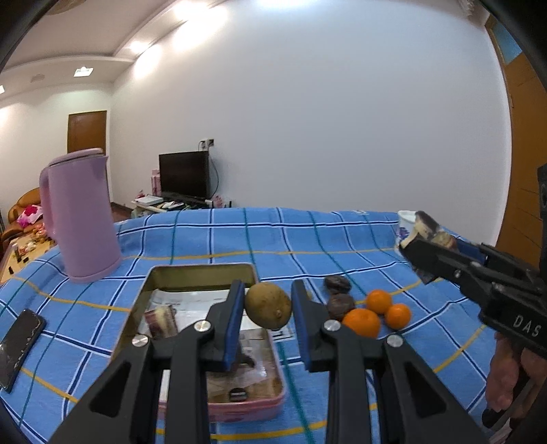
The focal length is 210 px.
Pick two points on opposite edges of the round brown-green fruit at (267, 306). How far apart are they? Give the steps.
Actual span ≈ 2.6 cm
Opposite edges: (258, 326), (277, 285)
Span in the image = sqrt((277 - 258)^2 + (326 - 285)^2) = 45 px
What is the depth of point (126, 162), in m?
2.68
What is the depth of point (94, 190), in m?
0.26
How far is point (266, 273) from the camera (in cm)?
34.8
